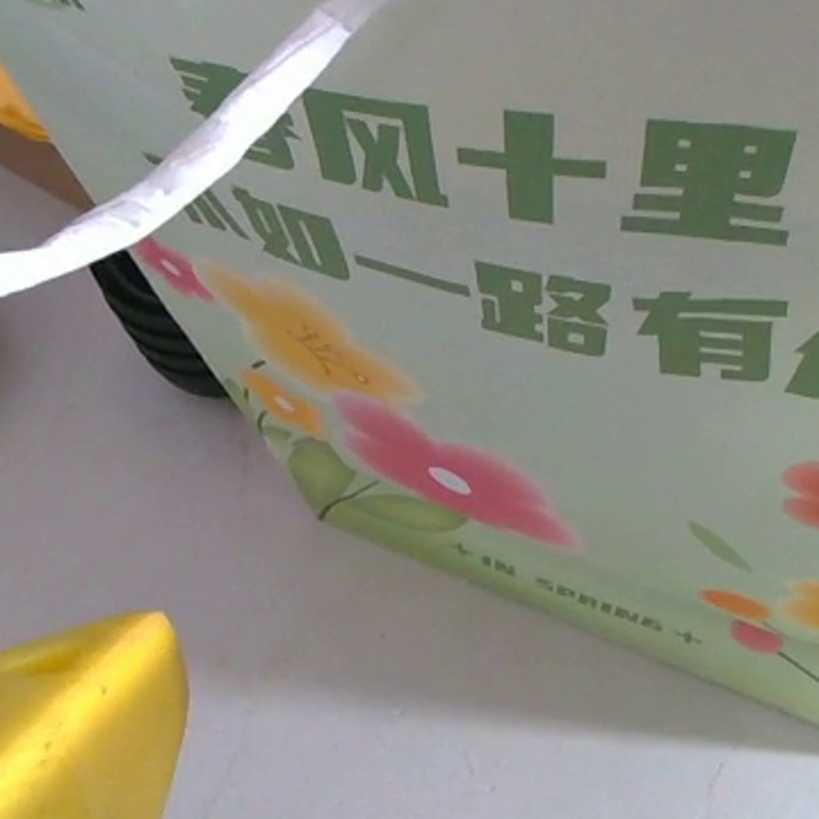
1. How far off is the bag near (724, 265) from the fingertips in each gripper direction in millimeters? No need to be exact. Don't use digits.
Right by twenty-six millimetres, up by twenty-eight millimetres and forward by thirty-eight millimetres.
